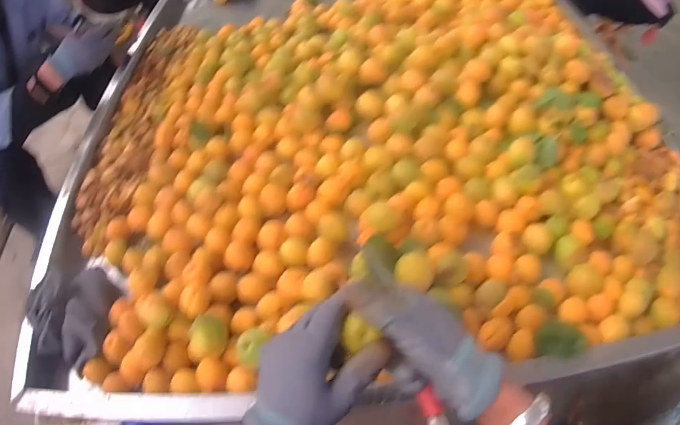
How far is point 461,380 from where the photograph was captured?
0.292 metres

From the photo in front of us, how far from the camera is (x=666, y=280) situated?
45.8cm

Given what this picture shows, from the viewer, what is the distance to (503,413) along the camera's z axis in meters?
0.292

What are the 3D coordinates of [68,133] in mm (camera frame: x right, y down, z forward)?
(-1029, -309, 1404)

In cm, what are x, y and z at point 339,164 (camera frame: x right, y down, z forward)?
(-0.1, -6.8, 62.9)

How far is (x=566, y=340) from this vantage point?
1.381 ft

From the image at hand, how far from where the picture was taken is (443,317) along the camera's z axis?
33.0 cm

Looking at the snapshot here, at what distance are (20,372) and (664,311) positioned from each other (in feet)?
2.780

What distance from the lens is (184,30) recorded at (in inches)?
36.34

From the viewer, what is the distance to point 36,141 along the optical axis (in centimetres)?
115.6

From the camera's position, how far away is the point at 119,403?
1.334 feet

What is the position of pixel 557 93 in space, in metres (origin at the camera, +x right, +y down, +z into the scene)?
(0.337, -0.196, 0.618)

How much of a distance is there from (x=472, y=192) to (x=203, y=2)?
0.953 meters

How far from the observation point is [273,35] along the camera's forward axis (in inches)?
34.12
